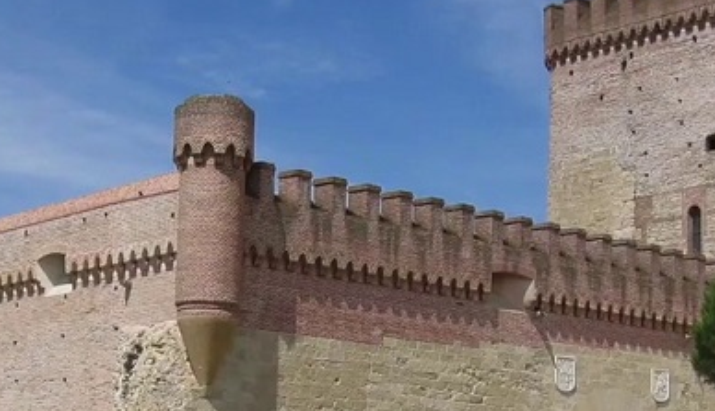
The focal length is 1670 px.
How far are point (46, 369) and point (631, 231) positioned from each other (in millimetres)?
14519

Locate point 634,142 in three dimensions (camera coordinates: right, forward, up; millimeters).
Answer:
(6408, 38580, 1445)

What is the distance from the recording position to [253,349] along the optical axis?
90.0ft

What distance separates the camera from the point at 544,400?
31763mm

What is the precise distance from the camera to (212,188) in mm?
26738

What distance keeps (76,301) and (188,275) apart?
411 centimetres

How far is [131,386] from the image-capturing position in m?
27.6

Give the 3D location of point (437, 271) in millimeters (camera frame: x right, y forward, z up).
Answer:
(1452, 30167, -1202)

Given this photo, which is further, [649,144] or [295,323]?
[649,144]

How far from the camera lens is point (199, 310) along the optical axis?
87.1 ft

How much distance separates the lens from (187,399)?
26.6 meters

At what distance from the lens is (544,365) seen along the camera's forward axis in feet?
105

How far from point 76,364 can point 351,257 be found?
211 inches

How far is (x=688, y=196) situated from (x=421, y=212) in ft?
31.4

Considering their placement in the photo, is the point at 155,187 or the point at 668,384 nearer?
the point at 155,187

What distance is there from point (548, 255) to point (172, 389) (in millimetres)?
8880

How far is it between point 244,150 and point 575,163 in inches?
578

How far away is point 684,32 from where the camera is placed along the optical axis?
37904mm

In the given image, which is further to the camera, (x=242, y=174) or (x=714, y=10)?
(x=714, y=10)

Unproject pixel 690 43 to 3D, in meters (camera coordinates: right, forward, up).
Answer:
(7.50, 37.77, 3.65)

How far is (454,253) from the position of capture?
1203 inches
